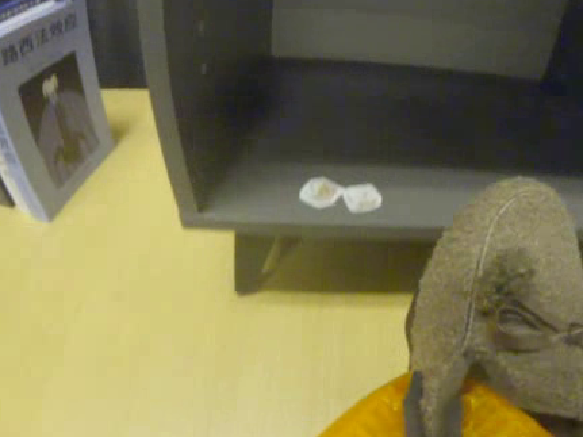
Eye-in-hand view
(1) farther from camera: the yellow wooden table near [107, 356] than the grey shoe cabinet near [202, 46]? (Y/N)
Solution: Y
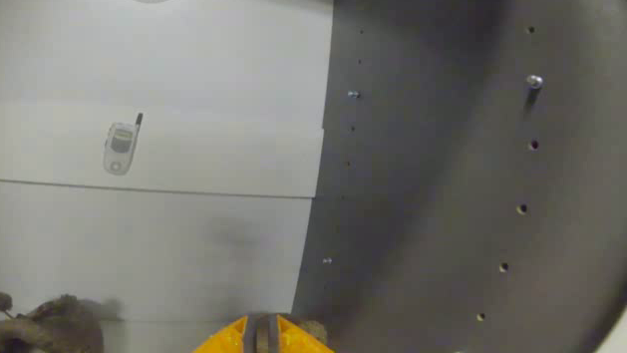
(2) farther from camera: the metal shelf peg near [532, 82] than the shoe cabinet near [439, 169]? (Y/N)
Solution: N
